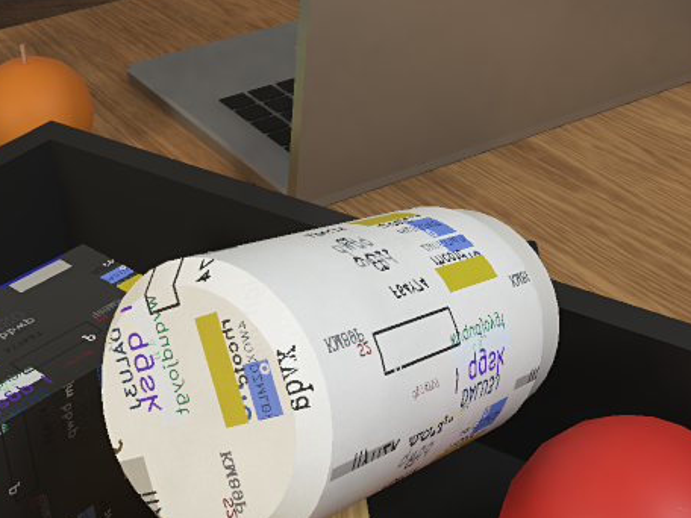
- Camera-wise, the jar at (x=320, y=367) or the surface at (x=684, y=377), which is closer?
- The jar at (x=320, y=367).
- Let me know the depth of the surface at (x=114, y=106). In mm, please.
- Approximately 751 millimetres.
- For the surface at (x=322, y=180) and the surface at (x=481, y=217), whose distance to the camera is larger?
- The surface at (x=322, y=180).
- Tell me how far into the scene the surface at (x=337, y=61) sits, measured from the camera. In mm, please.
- Approximately 578 millimetres.
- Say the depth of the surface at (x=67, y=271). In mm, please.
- Approximately 444 millimetres.
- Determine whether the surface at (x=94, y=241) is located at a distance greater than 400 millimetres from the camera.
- Yes.
